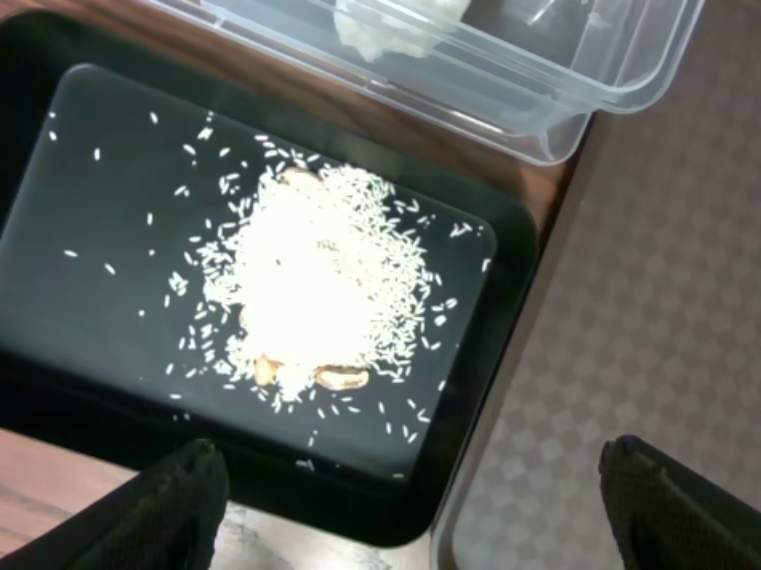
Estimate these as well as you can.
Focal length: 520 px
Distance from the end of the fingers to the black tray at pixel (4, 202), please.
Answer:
Roughly 11.0 inches
